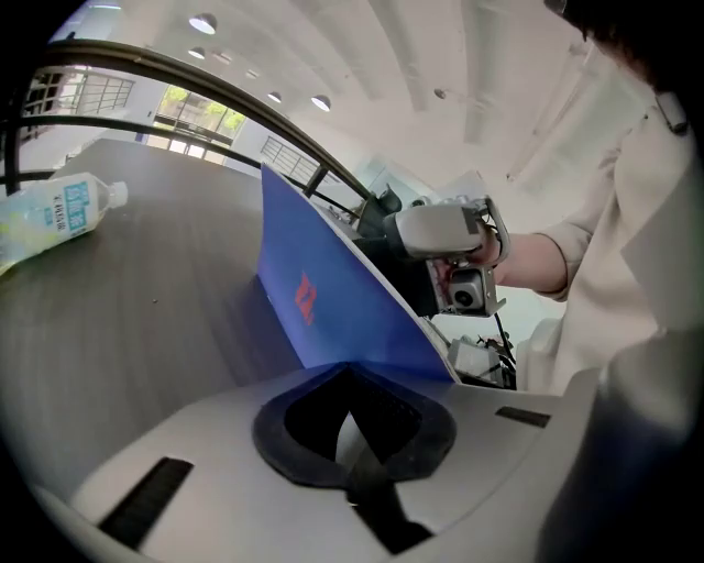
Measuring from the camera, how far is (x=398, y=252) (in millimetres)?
84

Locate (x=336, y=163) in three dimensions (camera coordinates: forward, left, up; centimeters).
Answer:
(85.7, 6.9, 68.4)

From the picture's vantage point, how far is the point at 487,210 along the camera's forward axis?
11.9 cm

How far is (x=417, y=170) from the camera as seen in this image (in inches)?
120.03

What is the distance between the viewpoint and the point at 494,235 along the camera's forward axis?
122 millimetres

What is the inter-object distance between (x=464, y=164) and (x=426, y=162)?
2.670 feet

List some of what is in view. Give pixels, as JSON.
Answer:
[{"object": "plastic water bottle", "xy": [48, 217]}]

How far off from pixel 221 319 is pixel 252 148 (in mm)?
7419

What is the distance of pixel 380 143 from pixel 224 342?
4724 millimetres

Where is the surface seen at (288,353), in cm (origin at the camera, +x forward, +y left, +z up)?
(17.6, 6.8, -8.6)

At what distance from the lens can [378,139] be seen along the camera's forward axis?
3307 mm

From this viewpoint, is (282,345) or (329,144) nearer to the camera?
(282,345)

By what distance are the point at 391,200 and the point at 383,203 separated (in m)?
0.085

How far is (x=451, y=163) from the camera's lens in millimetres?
2688

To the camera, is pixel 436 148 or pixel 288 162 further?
pixel 288 162

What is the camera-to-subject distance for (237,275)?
0.664 ft

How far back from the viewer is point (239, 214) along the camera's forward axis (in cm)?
30.6
